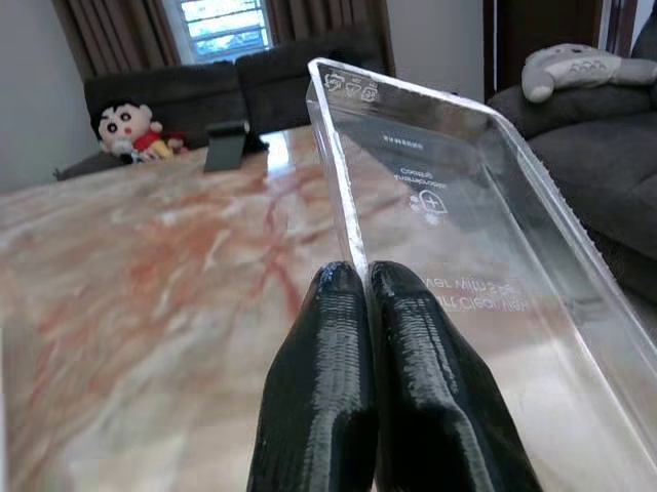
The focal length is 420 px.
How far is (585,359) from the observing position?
0.437 ft

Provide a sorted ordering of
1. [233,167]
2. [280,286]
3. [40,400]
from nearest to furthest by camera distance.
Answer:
[40,400] < [280,286] < [233,167]

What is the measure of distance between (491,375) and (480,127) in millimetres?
144

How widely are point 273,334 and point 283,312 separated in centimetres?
2.2

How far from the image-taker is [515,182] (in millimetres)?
170

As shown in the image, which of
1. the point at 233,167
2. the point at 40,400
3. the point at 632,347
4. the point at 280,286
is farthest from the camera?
the point at 233,167

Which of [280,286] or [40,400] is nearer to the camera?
[40,400]

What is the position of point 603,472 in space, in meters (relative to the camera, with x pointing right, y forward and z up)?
(0.072, 0.110, -0.060)

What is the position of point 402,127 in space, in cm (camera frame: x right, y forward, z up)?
(2.9, 17.3, 4.9)

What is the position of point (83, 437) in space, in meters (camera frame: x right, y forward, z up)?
(-0.127, 0.213, -0.099)

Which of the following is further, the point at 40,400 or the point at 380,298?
the point at 40,400

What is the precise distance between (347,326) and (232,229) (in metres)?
0.376

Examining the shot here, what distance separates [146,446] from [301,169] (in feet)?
1.401

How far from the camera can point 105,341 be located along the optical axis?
0.287m

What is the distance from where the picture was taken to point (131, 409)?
0.225m

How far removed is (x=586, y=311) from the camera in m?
0.140

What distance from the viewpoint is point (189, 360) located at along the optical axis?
0.253 m

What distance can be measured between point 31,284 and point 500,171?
0.424m

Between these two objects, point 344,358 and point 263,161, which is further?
point 263,161

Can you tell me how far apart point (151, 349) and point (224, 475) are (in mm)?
118

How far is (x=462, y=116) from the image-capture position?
176mm

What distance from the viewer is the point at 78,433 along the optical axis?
0.216m

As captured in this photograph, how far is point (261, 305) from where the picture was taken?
0.955 ft
